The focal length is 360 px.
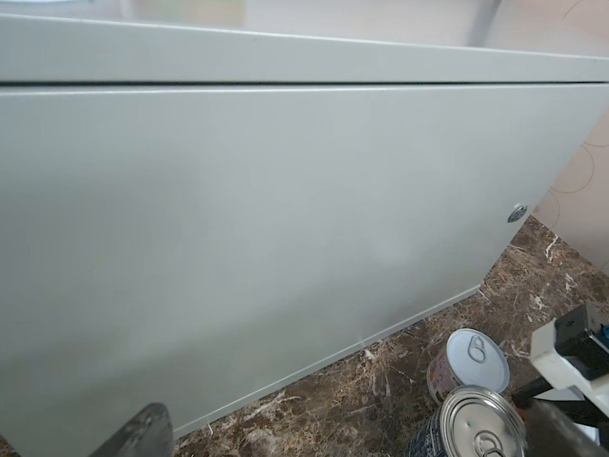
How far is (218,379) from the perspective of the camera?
0.324m

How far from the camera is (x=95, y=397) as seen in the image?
0.260 m

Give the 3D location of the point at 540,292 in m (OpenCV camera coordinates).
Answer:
(0.403, 0.101, 0.568)

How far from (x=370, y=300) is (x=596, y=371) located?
200 mm

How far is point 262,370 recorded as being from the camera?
14.04 inches

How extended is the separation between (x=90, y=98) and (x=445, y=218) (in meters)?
0.285

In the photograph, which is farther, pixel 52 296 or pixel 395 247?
pixel 395 247

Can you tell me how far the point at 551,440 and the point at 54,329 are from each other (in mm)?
222

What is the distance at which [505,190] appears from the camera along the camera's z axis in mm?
351

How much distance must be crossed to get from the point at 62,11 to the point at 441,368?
428 millimetres

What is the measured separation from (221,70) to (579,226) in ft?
2.786

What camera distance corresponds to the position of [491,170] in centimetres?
30.7

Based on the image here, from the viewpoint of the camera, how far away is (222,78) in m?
0.151

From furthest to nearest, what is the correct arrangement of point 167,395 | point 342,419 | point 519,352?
point 519,352 > point 342,419 > point 167,395

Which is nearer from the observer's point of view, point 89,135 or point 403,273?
point 89,135

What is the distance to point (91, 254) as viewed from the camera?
18.2 cm

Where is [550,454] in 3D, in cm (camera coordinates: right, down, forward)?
(5.7, 4.9, 7.7)

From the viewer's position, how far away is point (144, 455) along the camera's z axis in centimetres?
8.8

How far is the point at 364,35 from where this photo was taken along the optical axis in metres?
0.168

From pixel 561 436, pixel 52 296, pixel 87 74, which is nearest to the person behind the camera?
pixel 561 436

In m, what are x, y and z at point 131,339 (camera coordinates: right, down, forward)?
(-0.103, 0.063, 0.237)

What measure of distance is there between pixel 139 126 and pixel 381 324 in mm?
355

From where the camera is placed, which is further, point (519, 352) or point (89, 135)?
point (519, 352)
